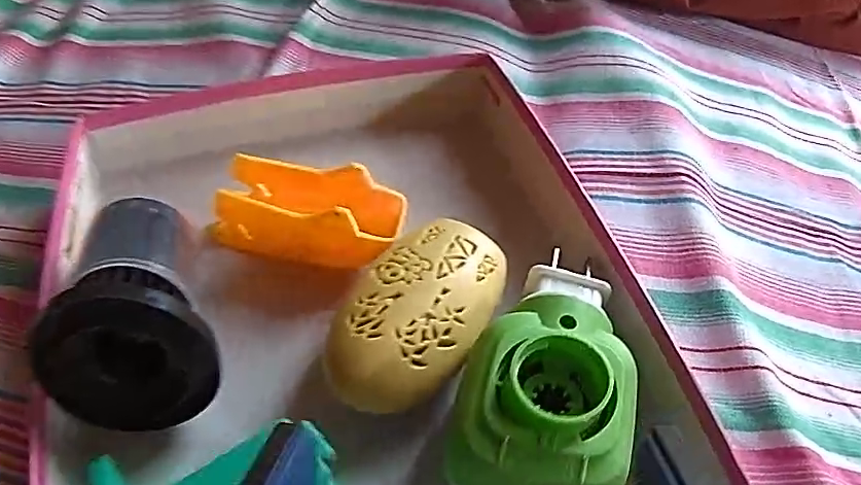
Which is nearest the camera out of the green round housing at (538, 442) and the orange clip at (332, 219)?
the green round housing
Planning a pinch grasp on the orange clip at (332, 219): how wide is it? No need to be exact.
about 3 centimetres
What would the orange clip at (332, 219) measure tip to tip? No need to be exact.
about 7 centimetres
